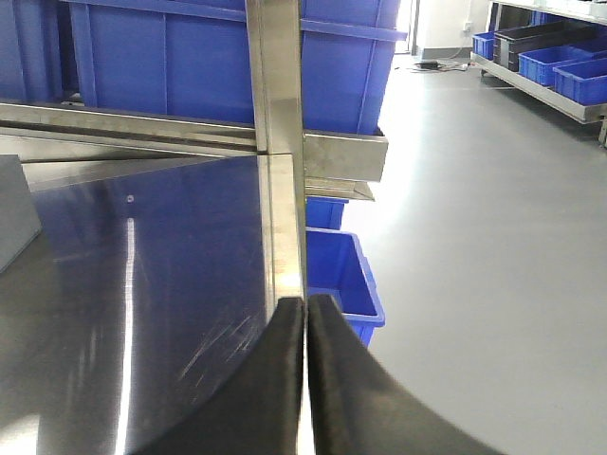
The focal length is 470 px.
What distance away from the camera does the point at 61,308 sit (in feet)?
1.186

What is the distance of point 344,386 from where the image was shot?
7.6cm

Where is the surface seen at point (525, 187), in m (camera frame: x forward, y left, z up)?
(2.393, -1.122, 0.126)

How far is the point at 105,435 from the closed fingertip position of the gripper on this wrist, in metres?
0.202

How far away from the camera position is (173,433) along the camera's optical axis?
6.3cm

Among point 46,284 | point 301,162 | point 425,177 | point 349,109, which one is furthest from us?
point 425,177

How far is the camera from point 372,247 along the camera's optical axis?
6.246ft

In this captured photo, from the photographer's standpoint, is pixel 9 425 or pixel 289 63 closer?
pixel 9 425

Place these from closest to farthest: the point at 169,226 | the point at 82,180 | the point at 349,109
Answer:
the point at 169,226
the point at 82,180
the point at 349,109

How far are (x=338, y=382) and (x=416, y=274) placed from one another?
172.6cm

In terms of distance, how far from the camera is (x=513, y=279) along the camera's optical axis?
1.707 metres

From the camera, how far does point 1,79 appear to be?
0.678 meters

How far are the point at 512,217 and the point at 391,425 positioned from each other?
225.2cm

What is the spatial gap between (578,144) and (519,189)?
83.3 centimetres

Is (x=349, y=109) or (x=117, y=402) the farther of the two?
(x=349, y=109)

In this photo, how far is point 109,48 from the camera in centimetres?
67.2

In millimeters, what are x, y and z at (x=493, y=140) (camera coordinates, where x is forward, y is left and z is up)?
(2999, -1203, 454)

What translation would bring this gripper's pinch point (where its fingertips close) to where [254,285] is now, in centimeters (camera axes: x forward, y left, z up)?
(26.8, 4.1, -3.1)

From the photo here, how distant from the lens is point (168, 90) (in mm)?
703

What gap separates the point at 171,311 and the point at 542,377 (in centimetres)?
126.1

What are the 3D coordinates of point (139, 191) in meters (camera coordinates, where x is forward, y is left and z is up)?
(0.551, 0.191, 0.024)

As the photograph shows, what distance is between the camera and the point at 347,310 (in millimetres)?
1179

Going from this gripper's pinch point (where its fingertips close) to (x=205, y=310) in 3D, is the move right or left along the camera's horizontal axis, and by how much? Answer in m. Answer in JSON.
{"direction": "left", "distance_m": 0.075}

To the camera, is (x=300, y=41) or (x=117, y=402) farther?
(x=300, y=41)

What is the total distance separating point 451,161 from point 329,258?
1681 millimetres

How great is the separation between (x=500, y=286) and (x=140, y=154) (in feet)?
4.621

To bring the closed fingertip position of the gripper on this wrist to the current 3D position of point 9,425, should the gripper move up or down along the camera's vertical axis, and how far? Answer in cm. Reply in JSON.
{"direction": "down", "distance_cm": 9.0}
